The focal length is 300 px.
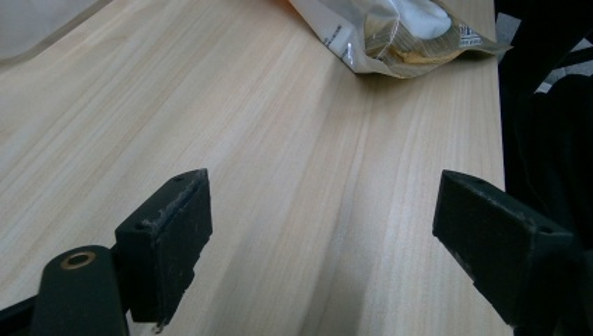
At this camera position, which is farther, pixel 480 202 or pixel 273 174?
pixel 273 174

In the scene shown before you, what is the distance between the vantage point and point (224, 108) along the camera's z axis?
16.5 cm

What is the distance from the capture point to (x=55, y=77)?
158 millimetres

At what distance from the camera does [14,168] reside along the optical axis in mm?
130

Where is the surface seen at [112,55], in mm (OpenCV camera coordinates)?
(-106, -65, 173)

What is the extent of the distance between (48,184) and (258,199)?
3.54 inches

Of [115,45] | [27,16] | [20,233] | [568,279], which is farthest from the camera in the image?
[115,45]

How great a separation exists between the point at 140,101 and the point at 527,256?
6.72 inches

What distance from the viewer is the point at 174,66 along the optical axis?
0.576 ft

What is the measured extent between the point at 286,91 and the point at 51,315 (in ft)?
0.499

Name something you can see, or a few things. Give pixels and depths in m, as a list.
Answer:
- white-and-orange pouch [406, 35]: 0.166 m

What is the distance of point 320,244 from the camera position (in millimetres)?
134

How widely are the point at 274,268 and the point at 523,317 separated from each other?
0.276 feet

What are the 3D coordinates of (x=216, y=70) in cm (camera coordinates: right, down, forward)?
(-4.8, -5.8, 17.9)

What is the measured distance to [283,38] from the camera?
0.204 metres

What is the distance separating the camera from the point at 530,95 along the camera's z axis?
306 millimetres

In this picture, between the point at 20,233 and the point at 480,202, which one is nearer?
the point at 480,202

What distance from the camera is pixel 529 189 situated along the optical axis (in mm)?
237
